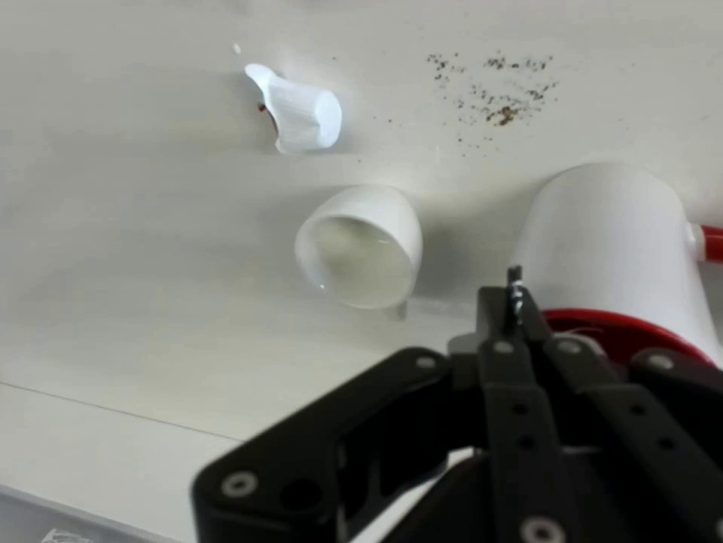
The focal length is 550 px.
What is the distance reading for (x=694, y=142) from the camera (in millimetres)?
223

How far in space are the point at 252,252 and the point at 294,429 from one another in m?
0.283

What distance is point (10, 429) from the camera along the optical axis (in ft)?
2.110

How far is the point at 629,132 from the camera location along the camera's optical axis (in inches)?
9.06

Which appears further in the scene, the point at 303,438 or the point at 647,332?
the point at 647,332

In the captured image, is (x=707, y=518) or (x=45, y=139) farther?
(x=45, y=139)

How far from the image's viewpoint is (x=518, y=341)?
13.1cm

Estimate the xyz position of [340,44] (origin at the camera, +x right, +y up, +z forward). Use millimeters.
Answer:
(-9, 104, 255)

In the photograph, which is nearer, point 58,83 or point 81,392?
point 58,83

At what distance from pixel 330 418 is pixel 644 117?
0.196 metres

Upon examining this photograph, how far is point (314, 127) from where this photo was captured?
0.264 m

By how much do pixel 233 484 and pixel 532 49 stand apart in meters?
0.206

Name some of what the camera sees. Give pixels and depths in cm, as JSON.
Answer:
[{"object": "small white cup", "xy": [398, 218], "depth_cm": 26.6}]

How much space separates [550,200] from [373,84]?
9.9cm

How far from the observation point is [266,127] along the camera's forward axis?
30.1 centimetres

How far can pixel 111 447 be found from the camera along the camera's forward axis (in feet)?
1.965

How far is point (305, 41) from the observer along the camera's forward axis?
0.260 m

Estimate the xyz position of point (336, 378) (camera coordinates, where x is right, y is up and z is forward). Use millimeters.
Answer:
(-19, -84, 437)
